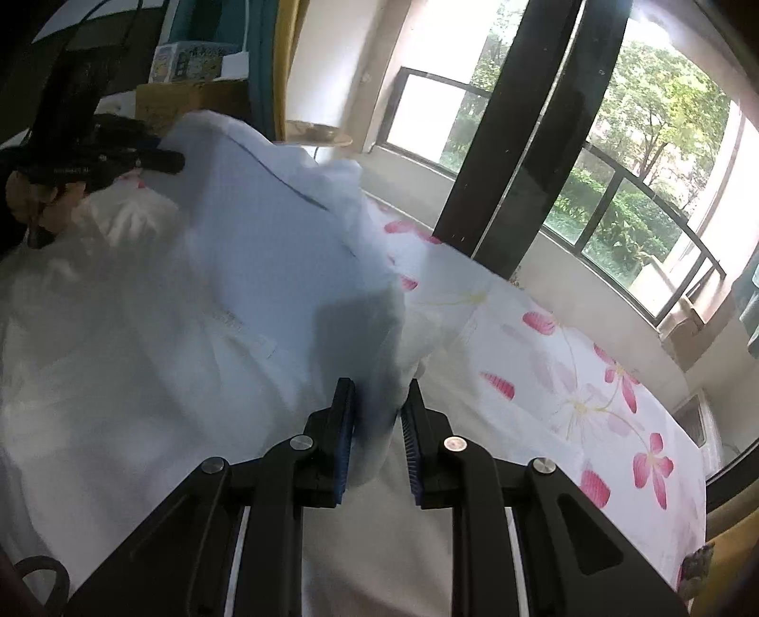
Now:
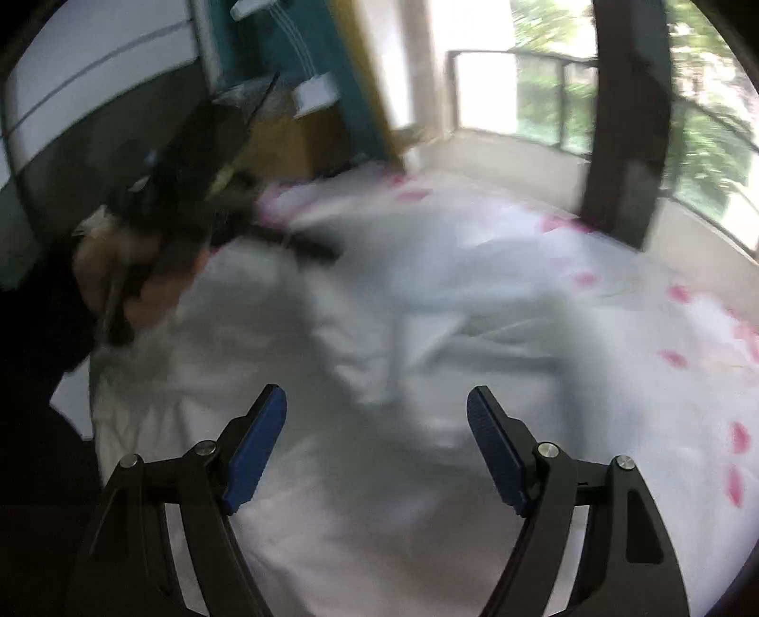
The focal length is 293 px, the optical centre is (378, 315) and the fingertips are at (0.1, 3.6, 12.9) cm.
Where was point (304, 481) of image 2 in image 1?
[51, 393]
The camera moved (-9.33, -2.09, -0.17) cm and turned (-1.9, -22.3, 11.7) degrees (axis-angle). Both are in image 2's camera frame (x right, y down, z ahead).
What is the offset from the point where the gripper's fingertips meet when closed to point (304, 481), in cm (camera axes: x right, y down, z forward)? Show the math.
Match in image 1: (51, 393)
Lens distortion: too large to triangulate
Depth: about 15.4 cm
Right of the camera: about -4.5 cm
Down from the camera: about 10.1 cm
From the fingertips = (right, down, depth) - fingertips = (-4.5, 10.1, 15.4) - (0.1, 3.6, 12.9) = (-4.6, 6.5, 2.5) cm
If I closed now, would that point be between the fingertips? no
